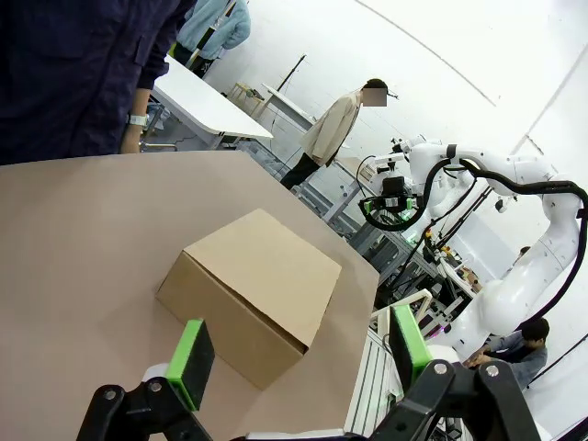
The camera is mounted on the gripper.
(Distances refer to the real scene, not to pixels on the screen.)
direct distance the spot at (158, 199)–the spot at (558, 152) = 431 centimetres
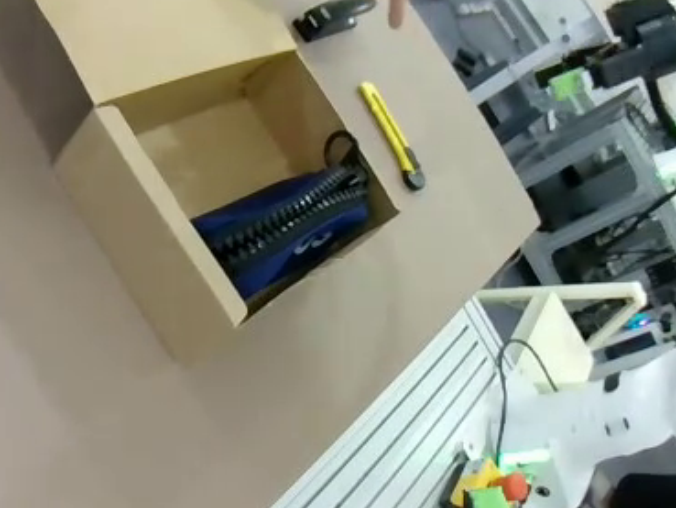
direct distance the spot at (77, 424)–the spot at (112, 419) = 3 centimetres
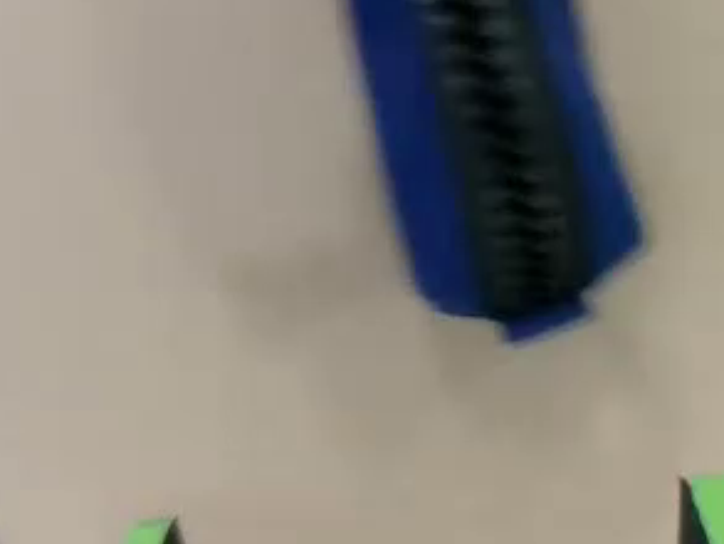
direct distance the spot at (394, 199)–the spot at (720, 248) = 14 centimetres
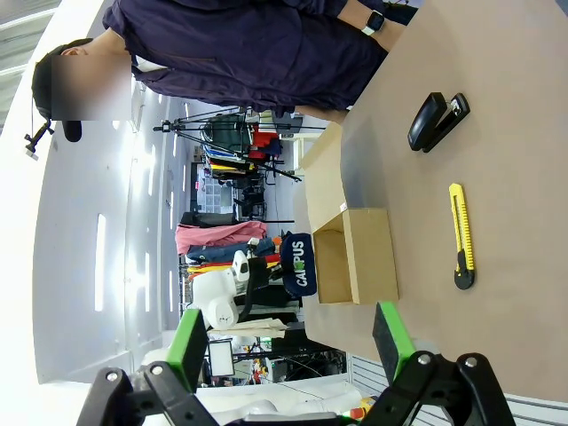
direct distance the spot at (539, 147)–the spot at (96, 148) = 396 centimetres
